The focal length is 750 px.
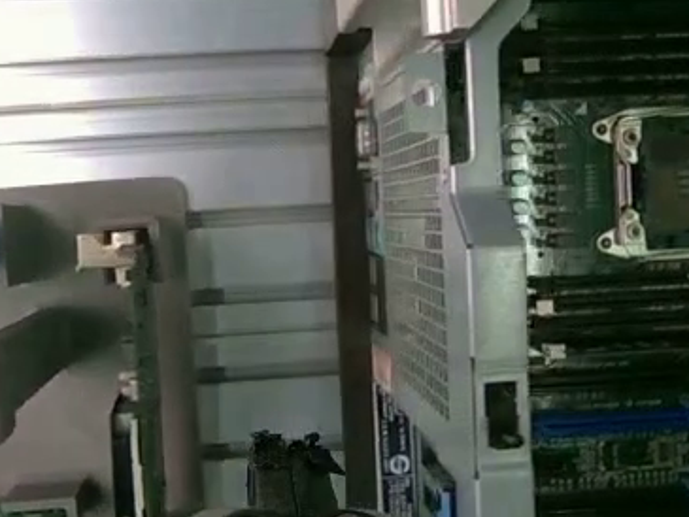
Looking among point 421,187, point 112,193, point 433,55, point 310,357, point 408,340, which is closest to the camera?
point 433,55

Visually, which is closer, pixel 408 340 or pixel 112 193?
pixel 408 340

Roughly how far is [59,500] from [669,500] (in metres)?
0.302

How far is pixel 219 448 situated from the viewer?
0.381 meters

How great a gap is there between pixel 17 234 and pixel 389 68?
18.6 cm

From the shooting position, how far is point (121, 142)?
0.364m

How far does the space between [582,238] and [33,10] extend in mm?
296

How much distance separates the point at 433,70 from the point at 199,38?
0.583 ft

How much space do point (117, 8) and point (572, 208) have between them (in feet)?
0.811

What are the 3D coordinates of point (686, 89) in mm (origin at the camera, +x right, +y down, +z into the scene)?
(167, -83, 384)

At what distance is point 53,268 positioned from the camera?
35.6cm

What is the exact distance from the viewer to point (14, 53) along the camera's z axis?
353 millimetres

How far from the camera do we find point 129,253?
24.7cm

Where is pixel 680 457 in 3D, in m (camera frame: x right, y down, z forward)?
(0.167, 0.100, 0.396)

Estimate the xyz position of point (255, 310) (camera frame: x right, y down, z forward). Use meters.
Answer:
(-0.046, 0.026, 0.379)

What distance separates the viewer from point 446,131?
0.231 meters

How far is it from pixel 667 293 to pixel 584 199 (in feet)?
0.208

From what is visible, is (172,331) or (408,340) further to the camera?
(172,331)

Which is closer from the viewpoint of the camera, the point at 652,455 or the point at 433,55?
the point at 433,55

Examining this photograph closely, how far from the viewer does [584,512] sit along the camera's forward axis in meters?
0.391

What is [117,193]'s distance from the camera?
0.359 meters

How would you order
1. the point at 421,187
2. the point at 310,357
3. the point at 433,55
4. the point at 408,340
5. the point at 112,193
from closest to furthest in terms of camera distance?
the point at 433,55 → the point at 421,187 → the point at 408,340 → the point at 112,193 → the point at 310,357

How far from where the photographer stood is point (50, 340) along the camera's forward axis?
317 millimetres
